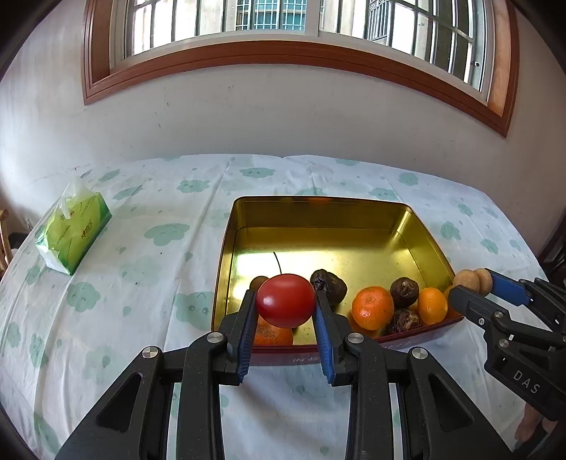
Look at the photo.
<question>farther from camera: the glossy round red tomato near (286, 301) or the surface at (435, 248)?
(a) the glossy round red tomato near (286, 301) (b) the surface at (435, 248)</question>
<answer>(b)</answer>
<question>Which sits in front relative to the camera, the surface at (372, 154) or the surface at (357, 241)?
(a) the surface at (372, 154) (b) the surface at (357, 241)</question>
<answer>(b)</answer>
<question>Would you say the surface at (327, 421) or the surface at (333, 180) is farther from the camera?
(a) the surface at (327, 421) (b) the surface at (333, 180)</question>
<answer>(b)</answer>
